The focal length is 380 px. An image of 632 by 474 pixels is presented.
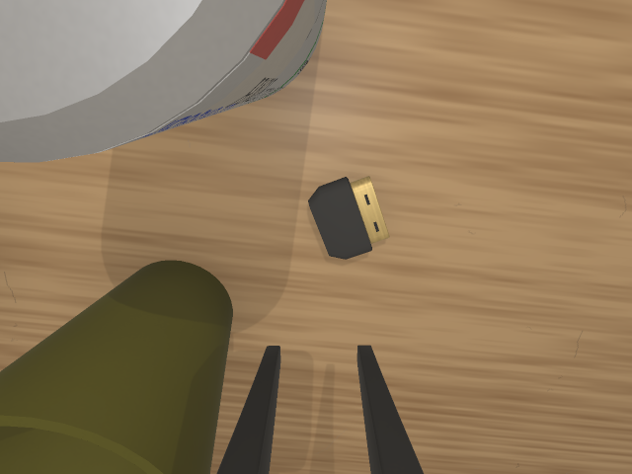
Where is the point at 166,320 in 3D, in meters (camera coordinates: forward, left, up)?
(0.126, 0.050, -0.028)

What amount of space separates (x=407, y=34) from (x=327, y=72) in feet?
0.10

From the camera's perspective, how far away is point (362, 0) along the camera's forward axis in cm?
13.4

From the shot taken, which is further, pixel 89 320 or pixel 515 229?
pixel 515 229

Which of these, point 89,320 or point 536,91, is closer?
point 89,320

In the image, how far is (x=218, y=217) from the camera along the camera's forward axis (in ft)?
0.54

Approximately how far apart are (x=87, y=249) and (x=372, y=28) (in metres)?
0.15

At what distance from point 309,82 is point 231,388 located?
15.6cm

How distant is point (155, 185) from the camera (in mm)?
159

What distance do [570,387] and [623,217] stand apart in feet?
0.31

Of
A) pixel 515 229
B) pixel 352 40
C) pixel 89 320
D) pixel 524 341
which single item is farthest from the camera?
pixel 524 341

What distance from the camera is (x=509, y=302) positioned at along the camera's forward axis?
18.1 centimetres

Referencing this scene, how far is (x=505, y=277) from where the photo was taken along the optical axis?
0.18m

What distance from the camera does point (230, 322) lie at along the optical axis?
0.561 feet

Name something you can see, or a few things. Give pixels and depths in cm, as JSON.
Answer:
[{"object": "cup", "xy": [123, 381], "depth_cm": 9.6}, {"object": "plug", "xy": [348, 216], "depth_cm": 15.3}]

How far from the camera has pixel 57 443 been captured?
0.435 ft

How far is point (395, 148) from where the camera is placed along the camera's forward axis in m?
0.15

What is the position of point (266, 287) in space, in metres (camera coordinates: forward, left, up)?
(0.177, 0.023, -0.024)
